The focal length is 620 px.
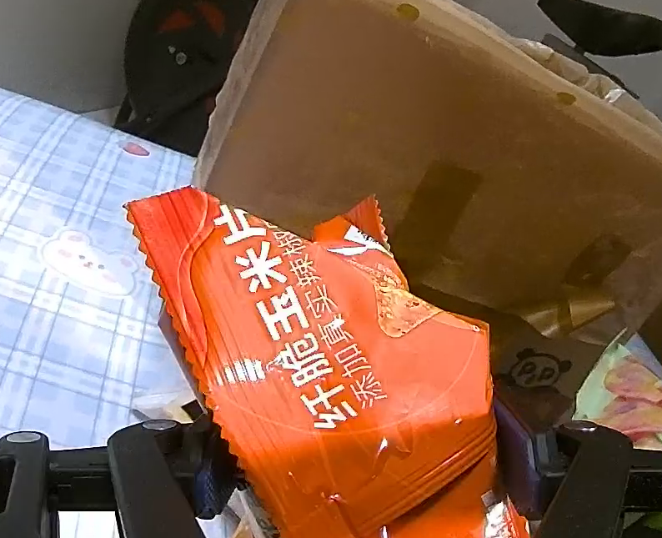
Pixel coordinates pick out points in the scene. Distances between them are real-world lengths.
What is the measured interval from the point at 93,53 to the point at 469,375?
4.738 ft

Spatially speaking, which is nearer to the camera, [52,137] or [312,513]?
[312,513]

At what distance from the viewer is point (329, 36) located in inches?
9.25

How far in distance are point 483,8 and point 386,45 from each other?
3.806 feet

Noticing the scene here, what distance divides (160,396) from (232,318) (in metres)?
0.199

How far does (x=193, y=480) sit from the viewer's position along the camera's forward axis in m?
0.097

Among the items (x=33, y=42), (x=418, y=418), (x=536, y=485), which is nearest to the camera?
(x=536, y=485)

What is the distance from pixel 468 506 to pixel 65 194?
0.360 m

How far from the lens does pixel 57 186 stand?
15.61 inches

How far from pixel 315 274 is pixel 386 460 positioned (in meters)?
0.041

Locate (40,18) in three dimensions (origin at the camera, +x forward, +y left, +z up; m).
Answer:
(1.127, 0.626, 0.517)

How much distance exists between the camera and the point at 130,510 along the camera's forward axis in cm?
7.5

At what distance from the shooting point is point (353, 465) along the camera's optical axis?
0.112m

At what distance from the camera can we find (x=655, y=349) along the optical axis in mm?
755

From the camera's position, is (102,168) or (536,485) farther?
(102,168)

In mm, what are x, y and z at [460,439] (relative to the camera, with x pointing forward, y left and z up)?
(116, -25, -34)

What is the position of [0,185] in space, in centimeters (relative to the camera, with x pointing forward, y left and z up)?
(36.7, 22.1, 5.3)

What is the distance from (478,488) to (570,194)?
204mm

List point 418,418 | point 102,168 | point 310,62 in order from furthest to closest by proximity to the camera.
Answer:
1. point 102,168
2. point 310,62
3. point 418,418

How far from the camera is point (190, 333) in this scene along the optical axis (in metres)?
0.119

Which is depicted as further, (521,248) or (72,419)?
(521,248)

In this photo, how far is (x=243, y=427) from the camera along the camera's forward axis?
111 mm

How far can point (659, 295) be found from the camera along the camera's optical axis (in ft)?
1.067
